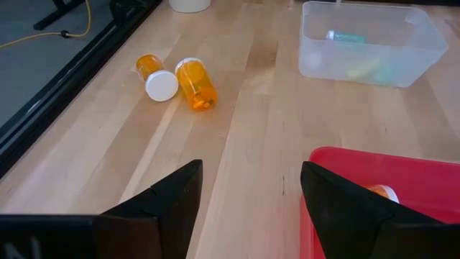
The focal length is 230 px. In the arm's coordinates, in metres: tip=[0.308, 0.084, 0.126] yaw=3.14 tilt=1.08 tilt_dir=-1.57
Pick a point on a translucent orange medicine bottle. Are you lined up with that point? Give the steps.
Translucent orange medicine bottle: pixel (192, 75)
Going straight down, the gripper lands at: (245, 254)
Gap right in the image ≈ -0.065 m
Gap up in the image ≈ 0.211 m
Image right, in the arm's axes = (cos(yaw), sin(yaw)) = (cos(3.14), sin(3.14)) = (-1.000, 0.002)
Image up, in the arm's axes = (-sin(yaw), cos(yaw)) = (-0.002, -1.000)
Move = gap right · image right + gap up · image up = -0.065 · (-1.000, 0.002) + 0.211 · (-0.002, -1.000) = (0.065, -0.211) m
New position = tip + move = (0.308, 0.084) + (0.065, -0.211) = (0.373, -0.127) m
Distance to move = √(0.065² + (-0.211)²) = 0.221 m
Lined up (within 0.02 m)? 0.221 ≥ 0.02, so no
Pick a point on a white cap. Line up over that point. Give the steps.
White cap: pixel (162, 83)
Going straight down, the gripper lands at: (245, 254)
Gap right in the image ≈ -0.107 m
Gap up in the image ≈ 0.205 m
Image right, in the arm's axes = (cos(yaw), sin(yaw)) = (cos(3.14), sin(3.14)) = (-1.000, 0.002)
Image up, in the arm's axes = (-sin(yaw), cos(yaw)) = (-0.002, -1.000)
Move = gap right · image right + gap up · image up = -0.107 · (-1.000, 0.002) + 0.205 · (-0.002, -1.000) = (0.107, -0.205) m
New position = tip + move = (0.308, 0.084) + (0.107, -0.205) = (0.415, -0.121) m
Distance to move = √(0.107² + (-0.205)²) = 0.231 m
Lined up to begin with (within 0.02 m)? 0.231 ≥ 0.02, so no
